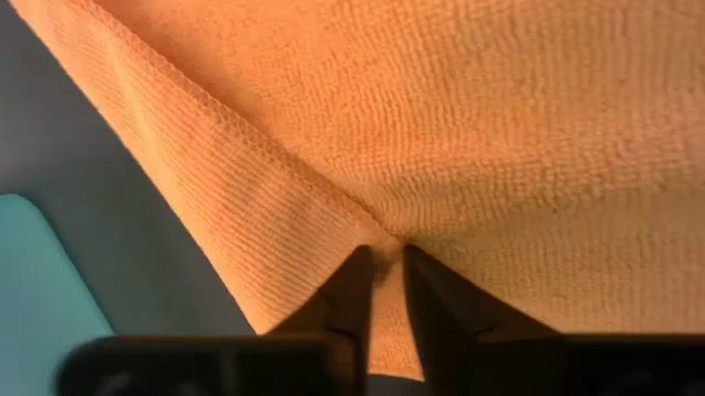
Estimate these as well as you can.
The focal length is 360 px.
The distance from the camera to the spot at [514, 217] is 89 mm.
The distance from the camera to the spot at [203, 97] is 107 mm.
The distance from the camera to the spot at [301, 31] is 95 mm.
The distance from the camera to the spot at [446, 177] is 91 mm.
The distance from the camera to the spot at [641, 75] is 70 mm.
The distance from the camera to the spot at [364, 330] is 68 mm.
